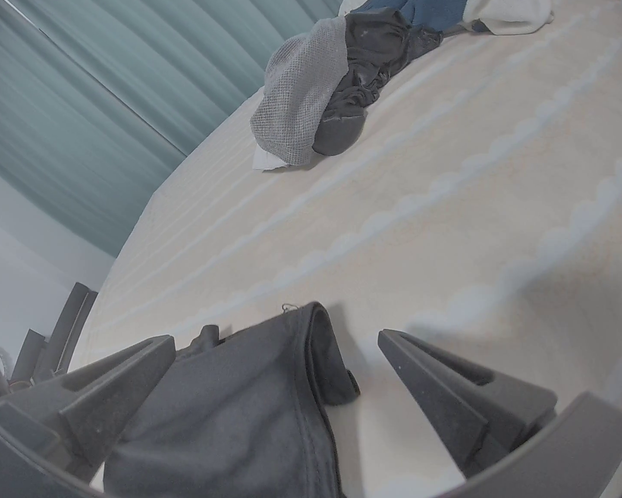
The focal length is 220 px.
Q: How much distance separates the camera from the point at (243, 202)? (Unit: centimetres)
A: 30.5 centimetres
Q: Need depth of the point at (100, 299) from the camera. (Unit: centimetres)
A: 66.5 centimetres
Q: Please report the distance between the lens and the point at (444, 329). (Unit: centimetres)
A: 10.7 centimetres
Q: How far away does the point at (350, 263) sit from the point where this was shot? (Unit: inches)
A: 6.3 inches
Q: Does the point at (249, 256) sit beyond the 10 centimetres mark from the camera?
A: yep
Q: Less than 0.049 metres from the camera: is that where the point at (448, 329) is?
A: nope
